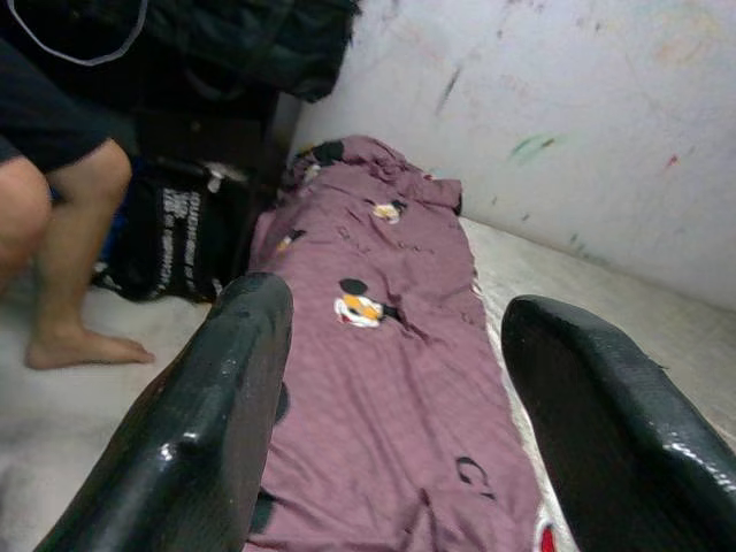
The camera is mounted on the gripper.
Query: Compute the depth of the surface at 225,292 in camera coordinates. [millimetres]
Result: 86 millimetres
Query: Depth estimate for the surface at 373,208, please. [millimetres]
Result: 1123 millimetres
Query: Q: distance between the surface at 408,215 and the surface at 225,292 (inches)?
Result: 43.6 inches
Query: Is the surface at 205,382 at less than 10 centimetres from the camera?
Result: yes
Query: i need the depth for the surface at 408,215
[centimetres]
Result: 117.5 centimetres
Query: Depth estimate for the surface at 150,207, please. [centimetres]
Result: 109.7 centimetres
